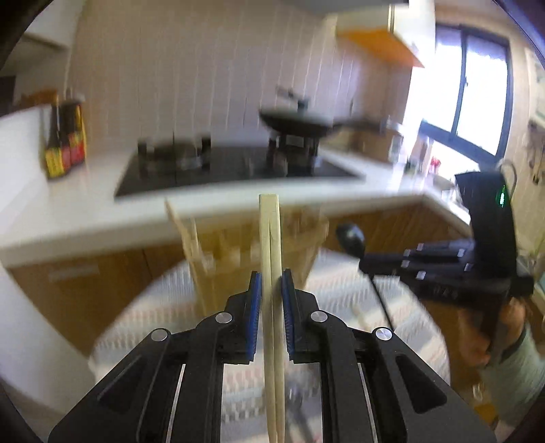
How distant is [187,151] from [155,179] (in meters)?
0.154

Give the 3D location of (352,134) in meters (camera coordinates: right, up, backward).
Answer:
(0.492, 0.557, -1.133)

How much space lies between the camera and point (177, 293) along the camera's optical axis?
319 millimetres

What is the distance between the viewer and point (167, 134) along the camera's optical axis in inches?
28.22

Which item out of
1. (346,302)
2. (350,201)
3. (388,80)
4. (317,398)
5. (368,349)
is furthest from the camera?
(388,80)

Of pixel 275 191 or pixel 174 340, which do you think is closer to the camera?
pixel 174 340

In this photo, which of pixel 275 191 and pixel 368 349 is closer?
pixel 368 349

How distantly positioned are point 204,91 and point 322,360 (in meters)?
0.907

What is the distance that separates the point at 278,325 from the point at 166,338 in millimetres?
68

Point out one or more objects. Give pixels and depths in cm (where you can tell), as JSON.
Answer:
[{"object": "black gas hob", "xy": [221, 167], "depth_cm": 52.7}, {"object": "window", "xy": [477, 95]}, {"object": "black wok", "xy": [296, 123], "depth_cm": 57.5}, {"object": "spoon", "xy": [351, 238], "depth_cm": 19.9}, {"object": "white counter", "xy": [85, 211]}]

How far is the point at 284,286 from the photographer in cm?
10.9

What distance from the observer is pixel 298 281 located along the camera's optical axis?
0.318m

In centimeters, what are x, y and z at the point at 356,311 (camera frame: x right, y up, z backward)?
(15.2, -15.6, -33.6)

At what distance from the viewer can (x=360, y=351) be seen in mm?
63

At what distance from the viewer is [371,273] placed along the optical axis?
7.40 inches

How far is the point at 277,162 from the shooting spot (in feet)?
1.746

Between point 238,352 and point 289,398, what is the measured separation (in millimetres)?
232

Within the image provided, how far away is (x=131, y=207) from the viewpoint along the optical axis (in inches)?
12.39
